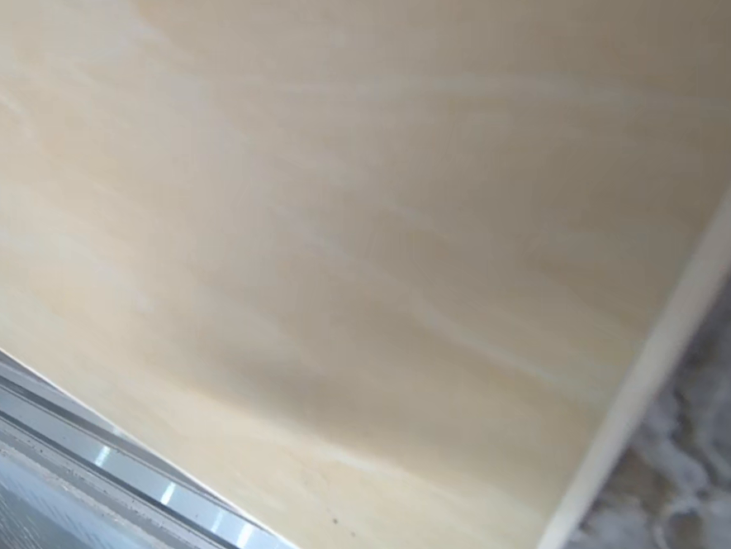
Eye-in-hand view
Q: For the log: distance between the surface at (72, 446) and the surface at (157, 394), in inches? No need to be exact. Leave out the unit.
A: 4
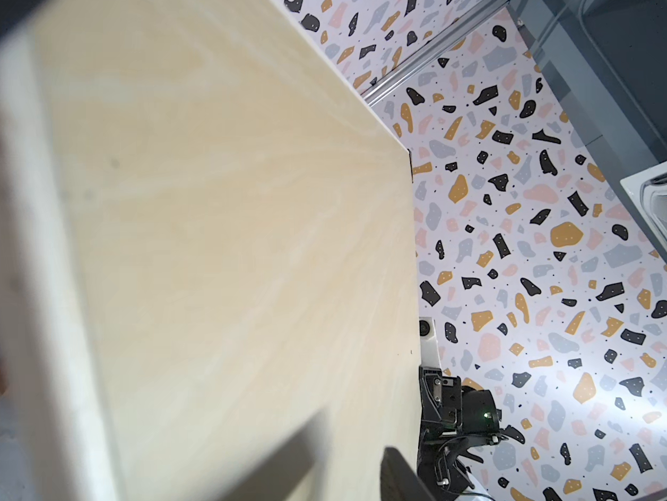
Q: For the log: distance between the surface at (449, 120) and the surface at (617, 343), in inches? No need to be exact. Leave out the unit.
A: 21
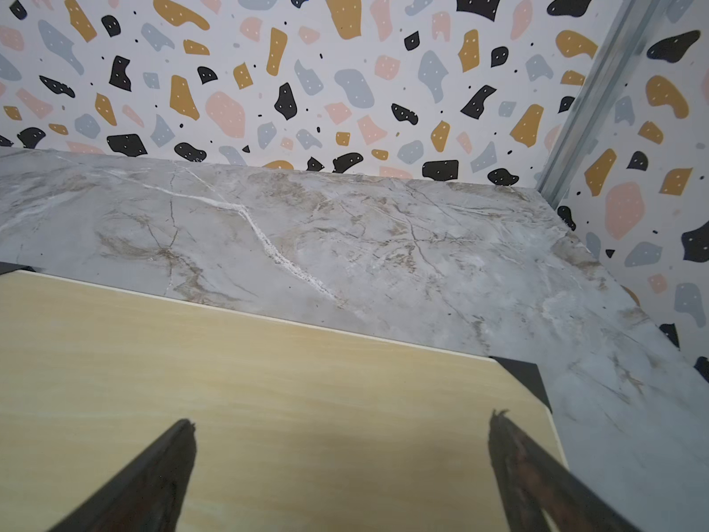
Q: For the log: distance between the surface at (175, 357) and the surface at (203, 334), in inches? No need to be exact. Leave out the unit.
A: 1
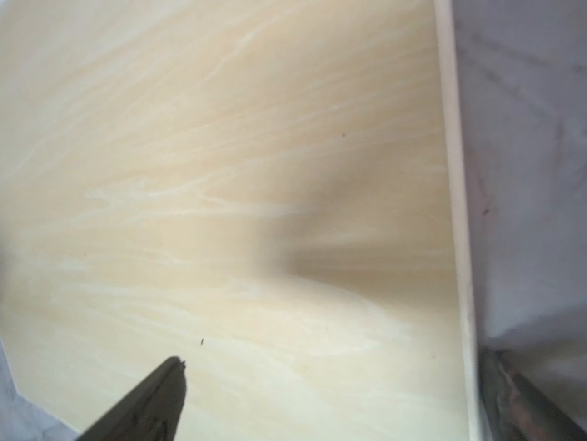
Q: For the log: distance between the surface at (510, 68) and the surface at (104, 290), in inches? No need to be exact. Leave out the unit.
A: 9
